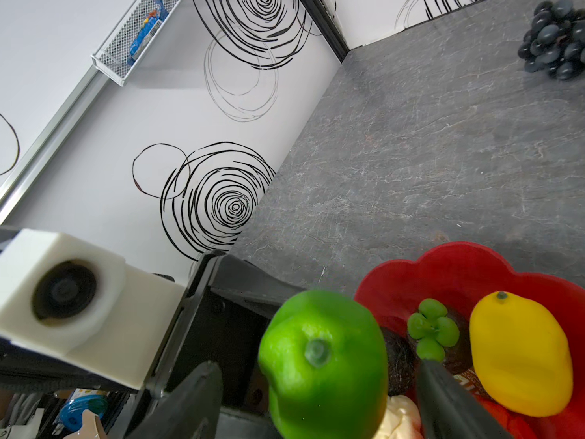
Measure the straight-line distance from the surface at column 152, row 169 to the surface at column 461, row 30.
A. 68.4 cm
B. 103.1 cm
C. 45.4 cm

A

How far back from the lens is the surface at column 458, row 305?
A. 25.4 cm
B. 14.7 cm

A

what depth is the surface at column 461, row 30 at
A. 10.8 cm
B. 5.2 cm
C. 45.6 cm
D. 22.2 cm

C

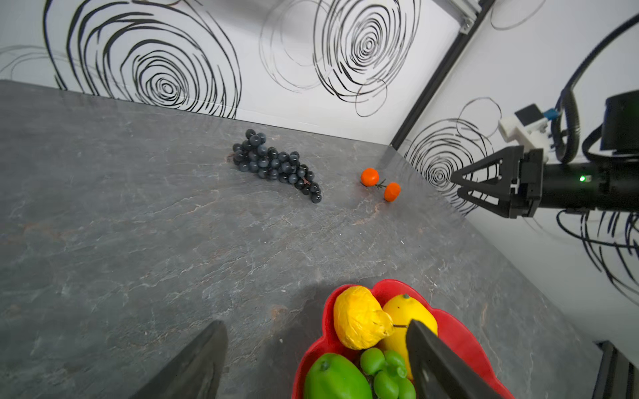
Measure the straight-line distance from the surface at column 300, row 336 to the surface at column 108, row 45.
A. 12.6 cm
B. 119.0 cm
C. 26.7 cm
D. 56.3 cm

D

How far back from the lens is the surface at column 108, row 45?
A. 74.6 cm
B. 40.3 cm

B

what depth is the surface at column 300, row 336 at
A. 47.9 cm
B. 25.1 cm
C. 6.8 cm
D. 13.1 cm

B

